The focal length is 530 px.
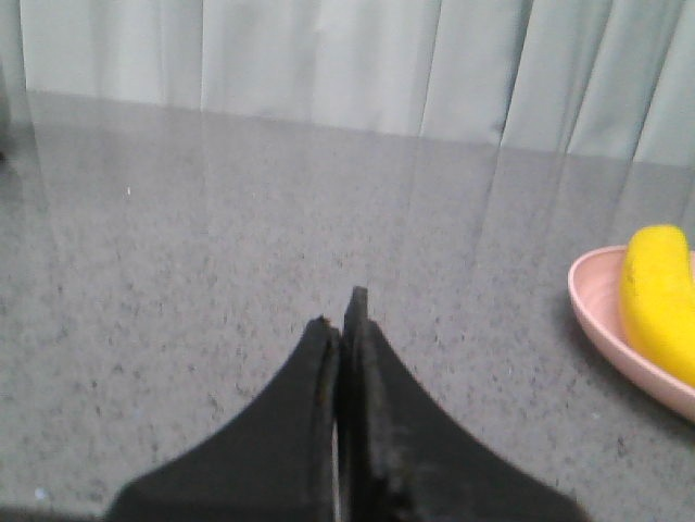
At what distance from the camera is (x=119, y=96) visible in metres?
0.785

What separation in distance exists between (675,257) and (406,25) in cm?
50.8

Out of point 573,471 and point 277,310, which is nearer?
point 573,471

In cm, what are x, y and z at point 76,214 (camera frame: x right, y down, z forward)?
(-20.8, -1.7, 41.0)

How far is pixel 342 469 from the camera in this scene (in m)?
0.102

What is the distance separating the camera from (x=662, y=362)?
0.261 m

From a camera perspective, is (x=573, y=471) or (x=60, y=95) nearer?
(x=573, y=471)

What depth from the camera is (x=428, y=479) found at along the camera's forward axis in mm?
61

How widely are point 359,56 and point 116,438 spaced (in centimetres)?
63.0

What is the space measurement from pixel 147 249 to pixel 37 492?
199 mm

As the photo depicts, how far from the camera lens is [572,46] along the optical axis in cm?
71.1

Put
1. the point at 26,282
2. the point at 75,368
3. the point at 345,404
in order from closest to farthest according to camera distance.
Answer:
1. the point at 345,404
2. the point at 75,368
3. the point at 26,282

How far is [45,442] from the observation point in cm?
21.0

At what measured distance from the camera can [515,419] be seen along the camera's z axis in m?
0.248

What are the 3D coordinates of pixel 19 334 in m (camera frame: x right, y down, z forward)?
(-0.166, 0.049, 0.270)

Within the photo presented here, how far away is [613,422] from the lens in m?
0.252

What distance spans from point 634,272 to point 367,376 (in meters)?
0.278

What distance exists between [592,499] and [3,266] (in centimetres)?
34.0

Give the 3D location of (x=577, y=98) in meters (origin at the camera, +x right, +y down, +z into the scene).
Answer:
(0.316, -0.191, 0.742)

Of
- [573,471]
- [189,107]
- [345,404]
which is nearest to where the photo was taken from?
[345,404]

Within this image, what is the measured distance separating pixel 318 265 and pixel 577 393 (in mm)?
179

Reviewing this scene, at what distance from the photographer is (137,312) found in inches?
11.70

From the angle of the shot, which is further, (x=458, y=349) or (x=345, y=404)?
(x=458, y=349)
